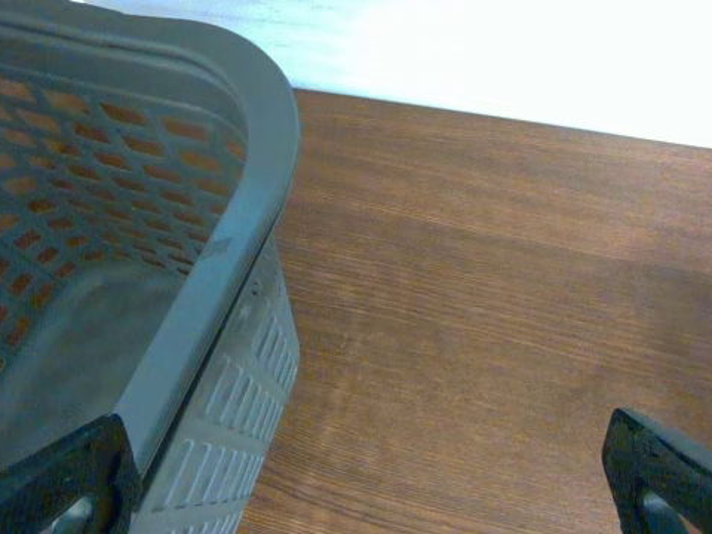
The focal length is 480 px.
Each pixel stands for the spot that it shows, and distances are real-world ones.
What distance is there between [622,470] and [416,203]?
1.364ft

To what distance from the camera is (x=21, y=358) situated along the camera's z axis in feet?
1.377

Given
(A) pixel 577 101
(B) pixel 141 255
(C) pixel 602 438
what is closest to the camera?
(C) pixel 602 438

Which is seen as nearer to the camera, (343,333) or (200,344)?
(200,344)

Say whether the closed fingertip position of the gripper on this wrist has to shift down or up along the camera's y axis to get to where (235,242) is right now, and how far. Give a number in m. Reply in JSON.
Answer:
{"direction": "up", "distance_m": 0.042}

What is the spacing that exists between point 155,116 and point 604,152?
0.443m

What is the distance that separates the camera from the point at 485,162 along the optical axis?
504 millimetres

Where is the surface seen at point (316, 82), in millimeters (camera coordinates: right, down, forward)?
(-46, -220, 575)

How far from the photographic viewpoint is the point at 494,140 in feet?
1.691

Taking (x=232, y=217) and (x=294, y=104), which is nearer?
(x=232, y=217)

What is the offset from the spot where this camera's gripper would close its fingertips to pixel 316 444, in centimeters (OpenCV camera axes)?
(-3.4, 11.2, 30.1)

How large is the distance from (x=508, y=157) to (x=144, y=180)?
1.174 feet

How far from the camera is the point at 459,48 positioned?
1.555 feet

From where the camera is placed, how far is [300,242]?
1.589ft

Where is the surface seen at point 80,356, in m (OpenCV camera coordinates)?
(-0.242, 0.079, 0.428)

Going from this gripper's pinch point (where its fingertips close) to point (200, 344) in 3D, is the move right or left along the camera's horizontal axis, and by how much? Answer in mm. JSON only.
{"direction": "left", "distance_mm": 47}

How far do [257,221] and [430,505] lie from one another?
0.302 m

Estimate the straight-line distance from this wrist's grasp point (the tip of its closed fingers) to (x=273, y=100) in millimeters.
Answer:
132

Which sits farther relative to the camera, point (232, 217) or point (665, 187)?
point (665, 187)

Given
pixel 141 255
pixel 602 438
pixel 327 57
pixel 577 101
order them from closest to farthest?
pixel 602 438 → pixel 141 255 → pixel 577 101 → pixel 327 57

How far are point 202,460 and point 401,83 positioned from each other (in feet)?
1.458

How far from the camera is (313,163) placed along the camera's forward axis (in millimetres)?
526

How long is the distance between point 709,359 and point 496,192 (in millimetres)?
238

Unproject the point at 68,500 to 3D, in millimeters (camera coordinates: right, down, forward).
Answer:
(-46, 38, 78)

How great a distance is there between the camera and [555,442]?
37.8 cm

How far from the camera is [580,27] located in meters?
0.417

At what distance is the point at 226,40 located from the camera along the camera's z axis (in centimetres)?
19.7
